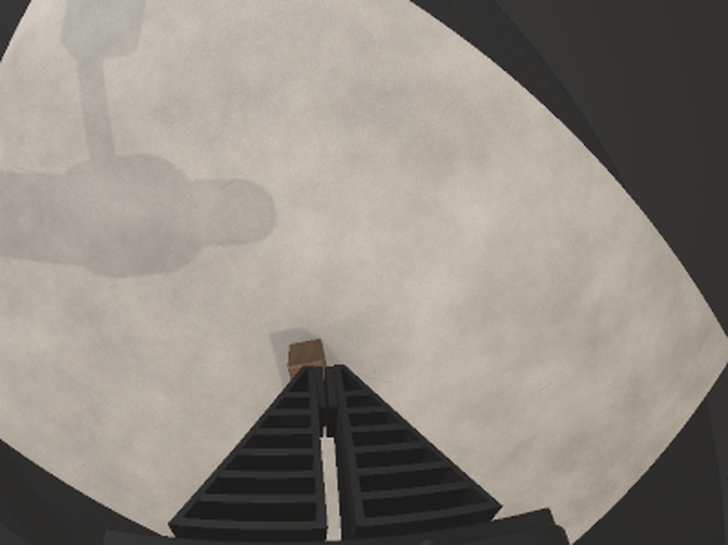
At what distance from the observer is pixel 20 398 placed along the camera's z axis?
24.3cm

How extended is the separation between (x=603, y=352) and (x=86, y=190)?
1.244 feet

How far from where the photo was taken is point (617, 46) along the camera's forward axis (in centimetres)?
94.2

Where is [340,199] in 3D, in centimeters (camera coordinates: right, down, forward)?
(-1.3, -4.1, 23.5)

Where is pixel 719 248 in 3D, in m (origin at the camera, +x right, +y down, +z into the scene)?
(1.318, -0.086, 1.181)

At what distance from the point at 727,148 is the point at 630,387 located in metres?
1.418

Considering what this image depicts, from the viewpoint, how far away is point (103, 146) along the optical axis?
206 mm

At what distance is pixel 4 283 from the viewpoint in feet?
0.713

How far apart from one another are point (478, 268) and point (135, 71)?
0.236 metres

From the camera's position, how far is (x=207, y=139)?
21.5 cm

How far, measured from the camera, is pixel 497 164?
242mm

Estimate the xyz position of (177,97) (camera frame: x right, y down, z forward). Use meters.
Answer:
(-0.101, -0.099, 0.206)

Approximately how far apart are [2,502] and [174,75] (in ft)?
1.453

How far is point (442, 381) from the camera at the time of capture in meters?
0.279

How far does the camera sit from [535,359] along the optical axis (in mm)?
285

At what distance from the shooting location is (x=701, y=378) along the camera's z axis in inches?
12.91

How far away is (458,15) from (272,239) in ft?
0.569

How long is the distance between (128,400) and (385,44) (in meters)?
0.284
